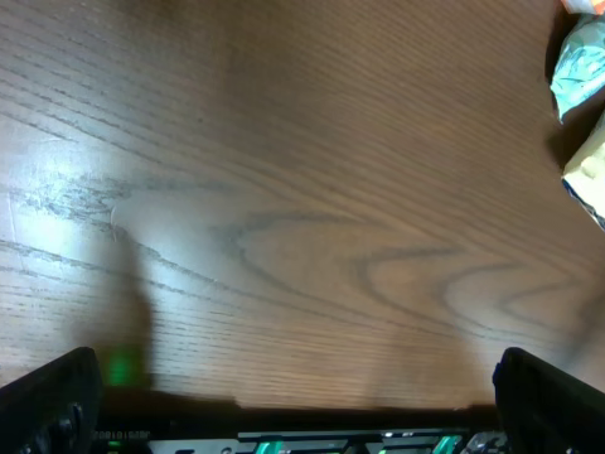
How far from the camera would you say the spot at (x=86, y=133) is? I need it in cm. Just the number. 21.8
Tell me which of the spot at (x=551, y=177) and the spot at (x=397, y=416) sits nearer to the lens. spot at (x=551, y=177)
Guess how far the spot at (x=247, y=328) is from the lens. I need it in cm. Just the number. 32.3
